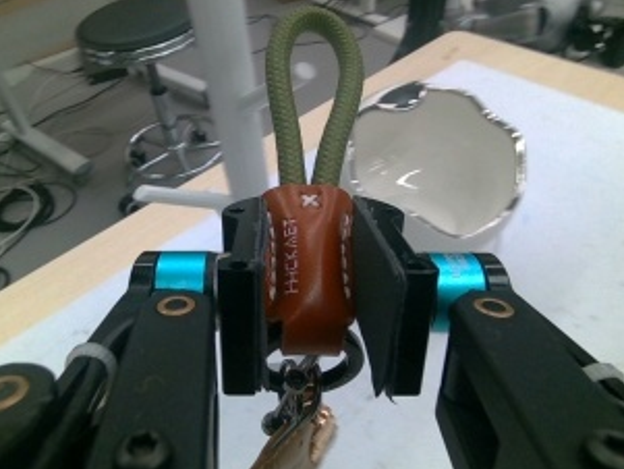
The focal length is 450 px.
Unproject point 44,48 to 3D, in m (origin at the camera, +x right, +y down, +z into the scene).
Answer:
(-0.884, -0.615, 1.401)

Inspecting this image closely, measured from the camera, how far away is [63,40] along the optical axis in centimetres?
142.2

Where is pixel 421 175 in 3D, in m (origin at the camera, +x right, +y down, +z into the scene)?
(0.086, -0.047, 0.366)

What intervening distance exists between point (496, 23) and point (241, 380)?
6.448ft

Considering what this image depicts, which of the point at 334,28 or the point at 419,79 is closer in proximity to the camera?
the point at 334,28

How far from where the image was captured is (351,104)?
0.429 feet

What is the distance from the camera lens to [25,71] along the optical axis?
1893 millimetres

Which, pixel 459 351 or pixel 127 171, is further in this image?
pixel 127 171

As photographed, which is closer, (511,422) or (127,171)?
(511,422)

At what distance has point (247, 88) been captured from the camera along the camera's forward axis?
0.569 feet

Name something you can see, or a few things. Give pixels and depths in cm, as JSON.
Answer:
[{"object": "keychain", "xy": [305, 268], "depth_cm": 9.9}]

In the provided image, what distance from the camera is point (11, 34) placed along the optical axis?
51.79 inches

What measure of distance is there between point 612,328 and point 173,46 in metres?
0.956

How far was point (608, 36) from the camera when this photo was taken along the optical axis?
64.52 inches

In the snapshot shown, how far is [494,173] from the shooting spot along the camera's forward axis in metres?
0.334

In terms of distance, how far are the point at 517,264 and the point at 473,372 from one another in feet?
1.050

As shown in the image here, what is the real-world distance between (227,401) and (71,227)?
1.157 m

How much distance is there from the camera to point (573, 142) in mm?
464
